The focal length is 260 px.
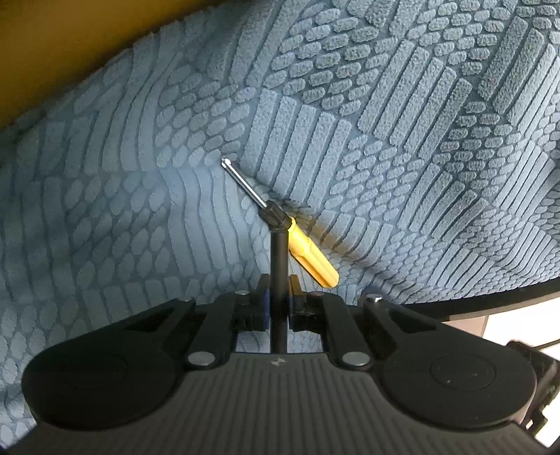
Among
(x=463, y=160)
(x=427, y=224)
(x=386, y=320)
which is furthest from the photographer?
(x=427, y=224)

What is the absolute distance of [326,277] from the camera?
0.721 ft

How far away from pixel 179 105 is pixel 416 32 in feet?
0.459

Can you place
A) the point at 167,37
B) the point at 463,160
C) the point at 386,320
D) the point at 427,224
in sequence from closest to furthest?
the point at 386,320 → the point at 167,37 → the point at 463,160 → the point at 427,224

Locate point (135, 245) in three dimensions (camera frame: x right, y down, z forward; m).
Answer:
(-0.075, 0.014, 0.122)

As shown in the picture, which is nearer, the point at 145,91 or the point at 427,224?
the point at 145,91

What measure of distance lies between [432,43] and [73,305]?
0.746 ft

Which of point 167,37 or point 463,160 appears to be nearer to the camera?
point 167,37

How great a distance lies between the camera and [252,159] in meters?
0.180

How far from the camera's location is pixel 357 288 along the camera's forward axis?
29.6 centimetres

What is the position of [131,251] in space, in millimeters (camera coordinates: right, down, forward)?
(-76, 17, 119)

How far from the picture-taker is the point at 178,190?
0.147 meters

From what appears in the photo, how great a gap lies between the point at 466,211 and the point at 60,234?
0.272 metres

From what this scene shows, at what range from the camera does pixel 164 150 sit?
0.136m

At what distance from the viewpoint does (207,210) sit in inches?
6.45

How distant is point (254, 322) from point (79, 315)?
3.38 inches

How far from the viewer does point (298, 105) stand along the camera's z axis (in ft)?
0.491

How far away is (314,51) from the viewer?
0.395 feet

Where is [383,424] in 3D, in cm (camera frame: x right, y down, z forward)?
(2.1, 4.1, 3.7)

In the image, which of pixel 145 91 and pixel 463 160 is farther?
pixel 463 160

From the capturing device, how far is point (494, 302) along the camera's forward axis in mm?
247

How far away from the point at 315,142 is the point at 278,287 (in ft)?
0.318

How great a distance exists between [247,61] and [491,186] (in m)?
0.195
